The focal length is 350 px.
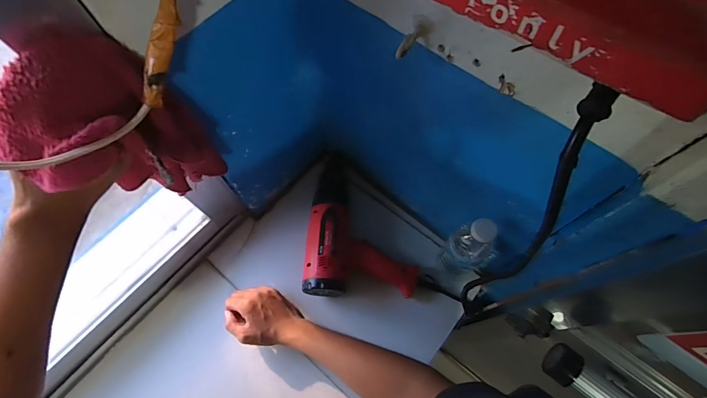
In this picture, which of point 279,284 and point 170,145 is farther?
point 279,284

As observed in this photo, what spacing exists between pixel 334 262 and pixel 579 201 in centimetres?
36.7

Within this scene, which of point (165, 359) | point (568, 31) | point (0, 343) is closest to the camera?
point (568, 31)

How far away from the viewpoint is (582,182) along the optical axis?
1.104ft

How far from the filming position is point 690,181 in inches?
8.85

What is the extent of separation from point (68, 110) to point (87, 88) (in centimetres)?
2.2

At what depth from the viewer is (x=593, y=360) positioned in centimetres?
44.1

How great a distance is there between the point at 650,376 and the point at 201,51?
24.80 inches

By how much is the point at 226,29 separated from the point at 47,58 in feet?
0.56

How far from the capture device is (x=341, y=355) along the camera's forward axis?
47.2 centimetres

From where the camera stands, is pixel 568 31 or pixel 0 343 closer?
pixel 568 31

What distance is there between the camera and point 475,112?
1.176 feet

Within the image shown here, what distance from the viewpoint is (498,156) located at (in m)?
0.38

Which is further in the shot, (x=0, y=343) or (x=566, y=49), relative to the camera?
(x=0, y=343)

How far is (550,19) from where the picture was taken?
0.10 m

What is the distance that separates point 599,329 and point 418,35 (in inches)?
16.15

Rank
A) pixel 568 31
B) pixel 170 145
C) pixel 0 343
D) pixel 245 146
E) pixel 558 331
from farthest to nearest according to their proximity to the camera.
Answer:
1. pixel 245 146
2. pixel 558 331
3. pixel 170 145
4. pixel 0 343
5. pixel 568 31

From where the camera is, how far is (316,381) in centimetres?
57.2

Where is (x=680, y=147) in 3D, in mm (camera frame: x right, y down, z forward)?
(226, -35, 240)

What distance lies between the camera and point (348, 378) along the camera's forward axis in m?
0.46

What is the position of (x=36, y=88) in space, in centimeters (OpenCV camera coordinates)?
(-23.1, -8.0, 26.2)

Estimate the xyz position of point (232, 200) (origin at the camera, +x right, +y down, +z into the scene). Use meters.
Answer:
(-0.210, 0.002, 0.622)

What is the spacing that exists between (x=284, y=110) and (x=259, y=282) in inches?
12.13
